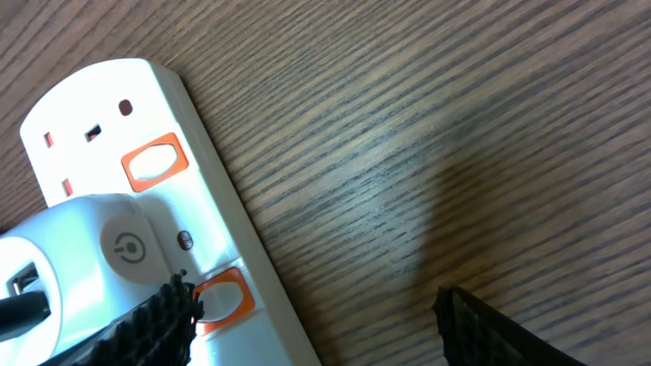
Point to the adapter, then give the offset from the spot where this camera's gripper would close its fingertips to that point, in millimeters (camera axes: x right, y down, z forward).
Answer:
(102, 253), offset (-56, -17, -12)

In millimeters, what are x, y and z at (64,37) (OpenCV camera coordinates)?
(-131, -73, 166)

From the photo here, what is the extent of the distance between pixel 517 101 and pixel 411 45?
0.040 meters

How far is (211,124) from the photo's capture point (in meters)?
0.139

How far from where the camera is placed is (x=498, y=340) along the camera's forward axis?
6.7 cm

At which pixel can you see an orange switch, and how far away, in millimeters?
[221, 299], 109 millimeters

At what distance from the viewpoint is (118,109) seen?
12.2 cm

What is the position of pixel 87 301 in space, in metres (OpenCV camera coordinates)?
(-0.058, 0.030, 0.081)

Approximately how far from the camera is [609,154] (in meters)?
0.099

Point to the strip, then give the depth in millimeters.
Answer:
[220,220], 114 millimeters

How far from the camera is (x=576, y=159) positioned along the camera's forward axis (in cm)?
10.1

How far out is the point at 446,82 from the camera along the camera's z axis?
0.113 m

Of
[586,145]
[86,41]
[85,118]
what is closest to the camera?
[586,145]

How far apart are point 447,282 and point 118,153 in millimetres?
125

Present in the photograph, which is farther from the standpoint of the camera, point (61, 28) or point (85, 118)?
point (61, 28)

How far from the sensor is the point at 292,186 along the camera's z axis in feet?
0.418

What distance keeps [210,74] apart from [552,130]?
0.424 ft

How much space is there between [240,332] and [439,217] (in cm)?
7.7

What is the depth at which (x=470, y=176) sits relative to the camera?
109mm

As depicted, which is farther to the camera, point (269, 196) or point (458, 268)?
point (269, 196)
